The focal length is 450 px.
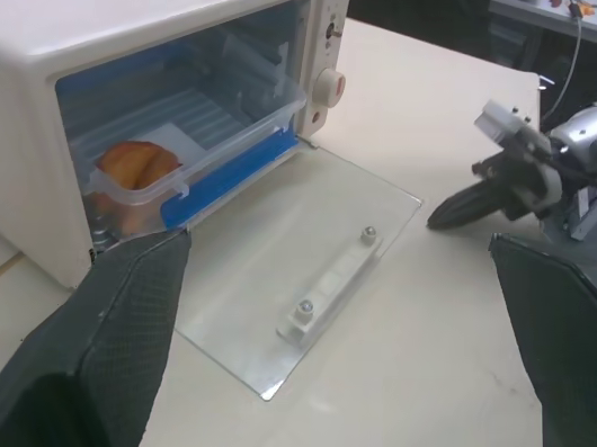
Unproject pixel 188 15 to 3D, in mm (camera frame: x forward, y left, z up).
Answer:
(237, 59, 112)

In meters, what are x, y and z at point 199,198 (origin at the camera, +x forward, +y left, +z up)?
(0.321, 0.070, 0.018)

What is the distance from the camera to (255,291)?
0.348m

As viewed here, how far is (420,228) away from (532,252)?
1.130 feet

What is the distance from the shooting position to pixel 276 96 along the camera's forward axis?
0.405 meters

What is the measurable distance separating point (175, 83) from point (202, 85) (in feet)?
0.086

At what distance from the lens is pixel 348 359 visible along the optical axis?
12.57 inches

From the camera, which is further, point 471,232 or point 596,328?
point 471,232

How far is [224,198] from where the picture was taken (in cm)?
33.7

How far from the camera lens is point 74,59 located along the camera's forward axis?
200mm

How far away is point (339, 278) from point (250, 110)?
0.185 metres

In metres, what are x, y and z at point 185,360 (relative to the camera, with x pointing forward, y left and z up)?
(0.305, 0.077, -0.094)

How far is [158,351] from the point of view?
8.1 centimetres

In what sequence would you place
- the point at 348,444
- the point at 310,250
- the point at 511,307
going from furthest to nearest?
1. the point at 310,250
2. the point at 348,444
3. the point at 511,307

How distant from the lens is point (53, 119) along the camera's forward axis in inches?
8.23

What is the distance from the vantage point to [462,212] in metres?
0.415

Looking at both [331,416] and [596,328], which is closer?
[596,328]

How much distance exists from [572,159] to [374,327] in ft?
0.756

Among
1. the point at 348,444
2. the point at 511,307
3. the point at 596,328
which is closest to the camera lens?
the point at 596,328

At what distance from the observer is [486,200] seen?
16.02 inches

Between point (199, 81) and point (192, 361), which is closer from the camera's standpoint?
point (192, 361)

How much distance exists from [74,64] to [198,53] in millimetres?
244

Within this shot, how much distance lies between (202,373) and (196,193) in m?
0.124
